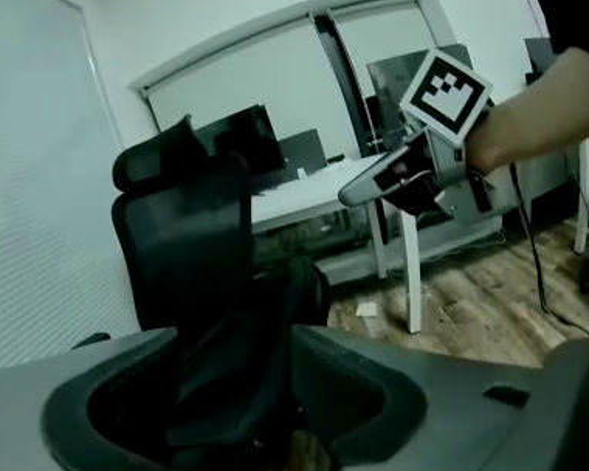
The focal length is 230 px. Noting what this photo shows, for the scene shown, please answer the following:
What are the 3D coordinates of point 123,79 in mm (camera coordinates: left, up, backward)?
(1182, 1137, -1171)

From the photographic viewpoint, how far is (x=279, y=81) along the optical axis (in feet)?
4.808

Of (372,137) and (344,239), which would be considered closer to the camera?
(372,137)

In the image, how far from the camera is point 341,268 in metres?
1.846

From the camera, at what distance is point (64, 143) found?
0.688 meters

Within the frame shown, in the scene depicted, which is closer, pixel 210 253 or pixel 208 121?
pixel 210 253

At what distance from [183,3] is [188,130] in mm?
1508

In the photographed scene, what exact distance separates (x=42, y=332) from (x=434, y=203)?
1082 mm

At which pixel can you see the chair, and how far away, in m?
(202,273), 0.629 m

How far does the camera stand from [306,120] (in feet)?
5.166

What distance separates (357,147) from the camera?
1.670 meters

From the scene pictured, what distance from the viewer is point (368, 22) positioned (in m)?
1.377

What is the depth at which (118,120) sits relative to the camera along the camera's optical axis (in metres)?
1.103

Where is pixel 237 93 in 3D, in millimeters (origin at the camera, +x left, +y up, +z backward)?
(368, 1022, -1469)

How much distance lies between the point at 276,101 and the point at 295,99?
0.436ft

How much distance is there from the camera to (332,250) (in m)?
2.137

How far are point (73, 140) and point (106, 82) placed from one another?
60.6cm
